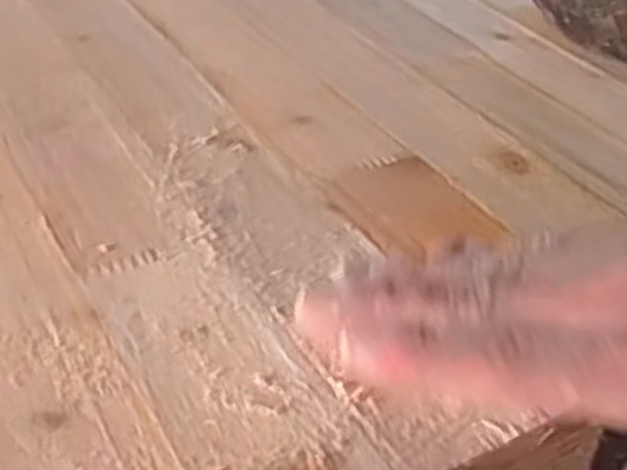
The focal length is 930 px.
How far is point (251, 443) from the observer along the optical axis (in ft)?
0.87

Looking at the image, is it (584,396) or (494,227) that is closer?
(584,396)

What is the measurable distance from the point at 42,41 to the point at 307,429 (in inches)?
11.05

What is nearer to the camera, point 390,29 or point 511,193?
point 511,193

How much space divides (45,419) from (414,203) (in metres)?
0.16

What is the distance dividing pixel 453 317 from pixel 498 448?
0.04 meters

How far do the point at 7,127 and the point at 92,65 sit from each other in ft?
0.23

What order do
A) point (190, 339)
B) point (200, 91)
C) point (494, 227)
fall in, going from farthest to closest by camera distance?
point (200, 91) > point (494, 227) > point (190, 339)

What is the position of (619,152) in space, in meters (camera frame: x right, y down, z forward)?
(0.140, -0.037, 0.415)

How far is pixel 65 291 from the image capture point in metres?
0.31

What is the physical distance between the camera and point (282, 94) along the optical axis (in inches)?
17.10

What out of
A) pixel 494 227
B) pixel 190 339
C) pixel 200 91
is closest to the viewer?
pixel 190 339

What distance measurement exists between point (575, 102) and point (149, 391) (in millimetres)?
274

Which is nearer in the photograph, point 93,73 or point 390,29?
point 93,73

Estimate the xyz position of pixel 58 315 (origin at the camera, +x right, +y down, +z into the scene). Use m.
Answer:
(-0.080, 0.025, 0.301)

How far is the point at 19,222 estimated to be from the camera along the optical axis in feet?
1.11

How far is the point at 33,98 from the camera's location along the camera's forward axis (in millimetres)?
414

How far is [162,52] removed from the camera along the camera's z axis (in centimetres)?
46.6

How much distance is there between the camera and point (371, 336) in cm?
28.5

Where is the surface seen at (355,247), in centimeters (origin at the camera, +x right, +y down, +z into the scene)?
(1.6, 0.4, 34.0)

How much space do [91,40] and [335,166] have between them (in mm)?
167

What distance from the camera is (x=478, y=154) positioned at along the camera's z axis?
15.81 inches

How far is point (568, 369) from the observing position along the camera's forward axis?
265 millimetres
